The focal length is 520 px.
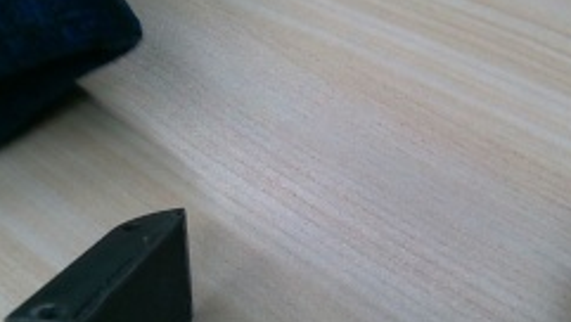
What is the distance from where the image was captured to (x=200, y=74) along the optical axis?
13.8cm

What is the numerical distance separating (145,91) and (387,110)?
0.061 meters

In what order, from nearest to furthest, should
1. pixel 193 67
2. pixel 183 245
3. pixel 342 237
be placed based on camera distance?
1. pixel 183 245
2. pixel 342 237
3. pixel 193 67

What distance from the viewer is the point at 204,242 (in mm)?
113

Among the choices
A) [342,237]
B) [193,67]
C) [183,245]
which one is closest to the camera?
[183,245]

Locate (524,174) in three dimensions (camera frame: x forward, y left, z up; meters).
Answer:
(0.113, -0.055, -0.003)

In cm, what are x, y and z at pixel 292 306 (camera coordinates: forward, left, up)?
(10.3, -0.2, -2.9)

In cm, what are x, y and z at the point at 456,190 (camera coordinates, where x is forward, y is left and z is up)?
(11.2, -3.9, -0.7)

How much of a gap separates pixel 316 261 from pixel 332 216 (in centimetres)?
1.1

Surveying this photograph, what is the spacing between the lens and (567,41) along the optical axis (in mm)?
132

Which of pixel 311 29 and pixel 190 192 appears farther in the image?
pixel 311 29

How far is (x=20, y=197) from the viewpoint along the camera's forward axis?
0.408 ft

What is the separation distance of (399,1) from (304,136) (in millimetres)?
53

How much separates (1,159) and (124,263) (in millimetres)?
81

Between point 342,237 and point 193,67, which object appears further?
point 193,67

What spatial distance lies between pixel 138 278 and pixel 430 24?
4.22 inches

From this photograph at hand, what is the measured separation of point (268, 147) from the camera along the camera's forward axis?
0.124 m

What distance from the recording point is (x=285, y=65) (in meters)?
0.138

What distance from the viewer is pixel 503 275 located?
0.101 m

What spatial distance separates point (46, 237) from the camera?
0.386ft

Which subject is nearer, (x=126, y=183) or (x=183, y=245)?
(x=183, y=245)

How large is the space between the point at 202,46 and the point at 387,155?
0.195 ft

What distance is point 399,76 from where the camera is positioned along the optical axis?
13.2 centimetres
